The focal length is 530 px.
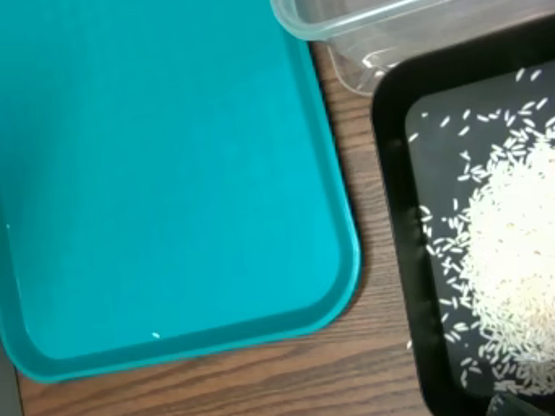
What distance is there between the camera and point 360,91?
1.024 ft

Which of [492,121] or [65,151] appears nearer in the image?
[492,121]

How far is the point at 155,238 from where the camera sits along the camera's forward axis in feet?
1.213

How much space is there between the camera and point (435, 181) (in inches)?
11.79

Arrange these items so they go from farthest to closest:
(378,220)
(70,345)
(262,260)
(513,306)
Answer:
(70,345), (262,260), (378,220), (513,306)

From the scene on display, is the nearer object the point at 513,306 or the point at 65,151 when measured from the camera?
the point at 513,306

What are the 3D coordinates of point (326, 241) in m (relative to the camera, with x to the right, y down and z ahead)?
(0.028, 0.020, 0.323)

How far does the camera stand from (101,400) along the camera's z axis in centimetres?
39.0

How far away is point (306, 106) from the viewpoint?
329mm

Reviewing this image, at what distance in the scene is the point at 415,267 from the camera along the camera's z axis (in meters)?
0.297

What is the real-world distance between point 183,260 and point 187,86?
120 mm

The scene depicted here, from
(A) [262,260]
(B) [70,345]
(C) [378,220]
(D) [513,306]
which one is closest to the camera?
(D) [513,306]

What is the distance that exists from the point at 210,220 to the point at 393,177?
0.407 feet

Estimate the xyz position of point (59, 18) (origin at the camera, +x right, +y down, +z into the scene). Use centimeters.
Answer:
(-17.4, -15.1, 41.0)

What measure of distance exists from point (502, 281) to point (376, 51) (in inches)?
5.30

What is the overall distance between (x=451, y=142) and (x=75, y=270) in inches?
11.14

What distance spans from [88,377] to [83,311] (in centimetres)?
5.3

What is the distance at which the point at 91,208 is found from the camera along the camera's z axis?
1.289ft

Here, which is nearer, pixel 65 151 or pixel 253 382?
pixel 253 382

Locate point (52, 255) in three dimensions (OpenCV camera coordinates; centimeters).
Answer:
(-18.0, 3.8, 40.7)

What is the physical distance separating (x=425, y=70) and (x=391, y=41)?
30 millimetres

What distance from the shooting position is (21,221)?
420 mm

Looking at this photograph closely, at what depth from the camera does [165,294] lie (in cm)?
36.6
